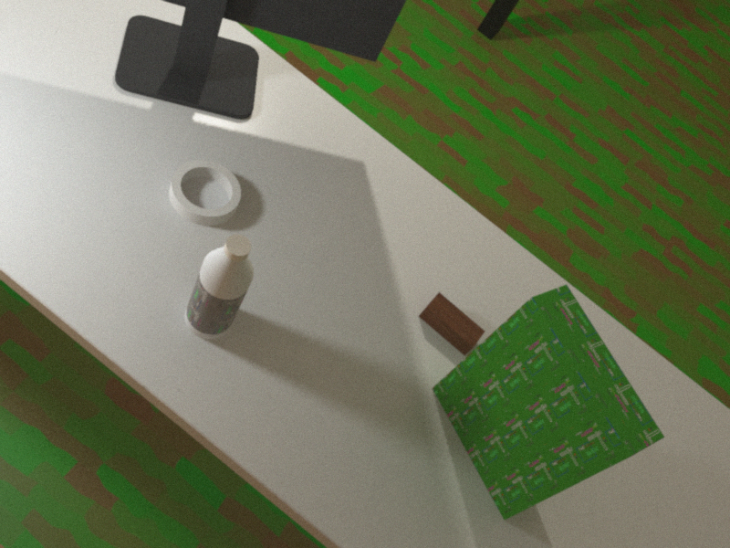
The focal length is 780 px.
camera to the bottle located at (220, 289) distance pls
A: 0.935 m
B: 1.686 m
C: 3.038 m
A
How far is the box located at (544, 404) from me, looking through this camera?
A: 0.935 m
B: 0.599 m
A
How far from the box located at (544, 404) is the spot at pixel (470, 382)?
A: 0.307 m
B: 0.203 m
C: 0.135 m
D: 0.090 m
C
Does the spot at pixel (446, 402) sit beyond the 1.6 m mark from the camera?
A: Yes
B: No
B
